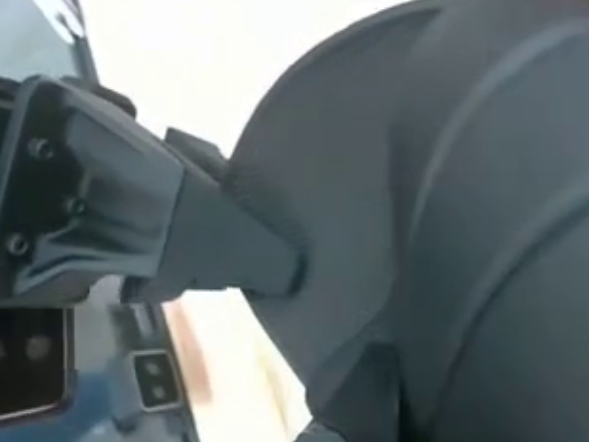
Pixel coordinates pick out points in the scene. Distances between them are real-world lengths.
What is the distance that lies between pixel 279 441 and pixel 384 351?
0.363m

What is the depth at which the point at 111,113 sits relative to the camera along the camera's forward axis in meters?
0.182

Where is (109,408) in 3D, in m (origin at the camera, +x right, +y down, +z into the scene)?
(-0.130, 0.133, 0.441)

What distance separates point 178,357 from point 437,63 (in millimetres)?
406

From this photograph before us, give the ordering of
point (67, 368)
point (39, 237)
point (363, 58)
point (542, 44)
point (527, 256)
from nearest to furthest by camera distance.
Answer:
1. point (527, 256)
2. point (542, 44)
3. point (363, 58)
4. point (39, 237)
5. point (67, 368)

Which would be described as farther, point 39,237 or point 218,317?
point 218,317

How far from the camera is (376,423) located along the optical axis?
2.79 inches

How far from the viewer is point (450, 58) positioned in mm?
112

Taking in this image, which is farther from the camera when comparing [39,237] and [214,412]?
[214,412]

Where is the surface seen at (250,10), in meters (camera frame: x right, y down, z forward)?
(-0.033, -0.166, 0.503)

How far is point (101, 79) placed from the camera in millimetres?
556

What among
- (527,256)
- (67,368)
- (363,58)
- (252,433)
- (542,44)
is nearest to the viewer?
(527,256)

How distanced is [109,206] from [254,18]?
35.5 centimetres

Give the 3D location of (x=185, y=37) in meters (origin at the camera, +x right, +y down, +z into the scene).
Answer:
(-0.087, -0.150, 0.525)

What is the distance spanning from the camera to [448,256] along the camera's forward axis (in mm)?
89

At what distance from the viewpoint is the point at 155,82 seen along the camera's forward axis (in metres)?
0.531

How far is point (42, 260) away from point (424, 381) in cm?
13.3

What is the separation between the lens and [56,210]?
18.3 centimetres

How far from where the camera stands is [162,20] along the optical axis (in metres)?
0.538

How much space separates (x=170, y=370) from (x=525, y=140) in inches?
16.94

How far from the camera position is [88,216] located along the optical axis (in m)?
0.183

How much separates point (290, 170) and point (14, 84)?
3.27 inches

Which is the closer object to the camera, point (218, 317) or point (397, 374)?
point (397, 374)
